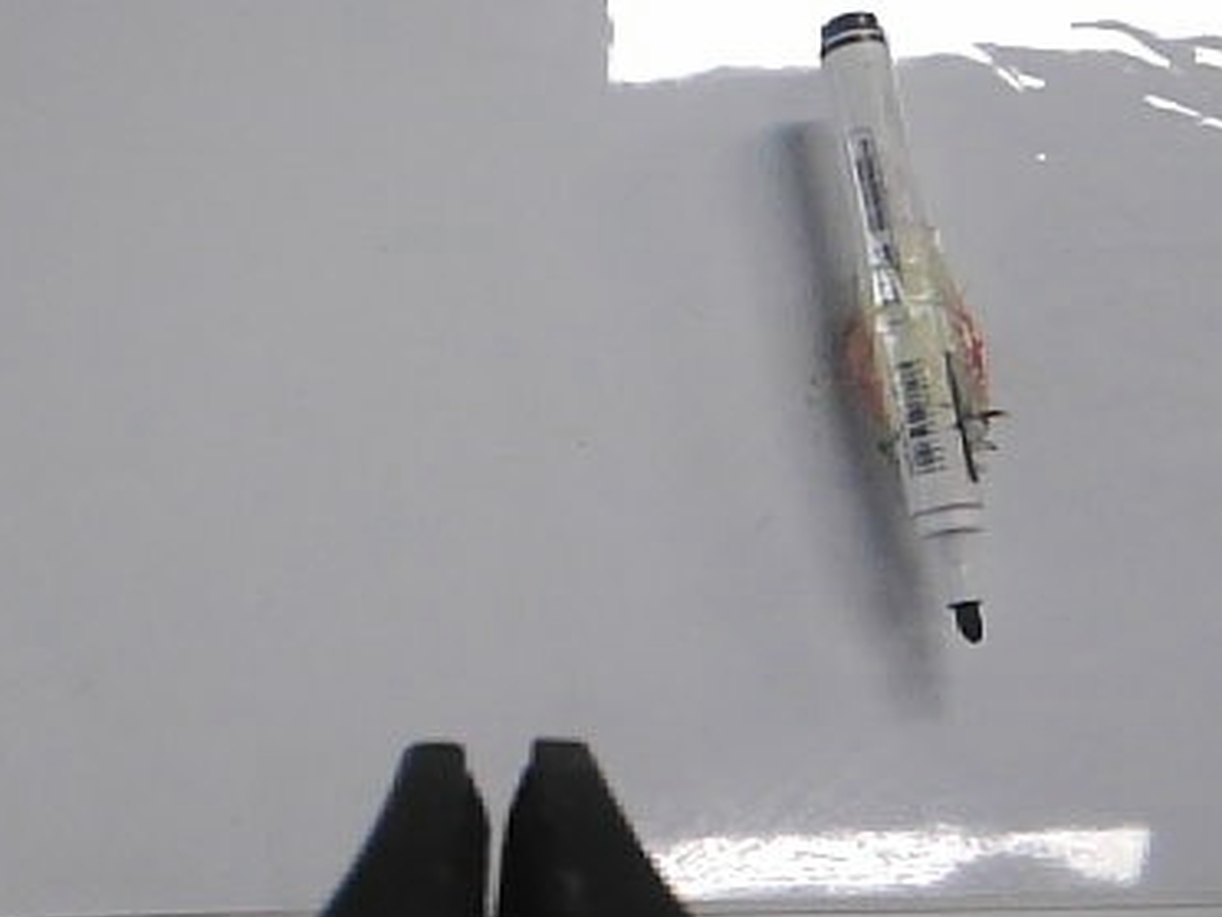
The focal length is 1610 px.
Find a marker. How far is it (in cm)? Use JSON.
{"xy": [911, 346], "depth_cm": 33.4}
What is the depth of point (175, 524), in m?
0.341
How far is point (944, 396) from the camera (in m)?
0.330
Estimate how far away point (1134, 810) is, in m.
0.325
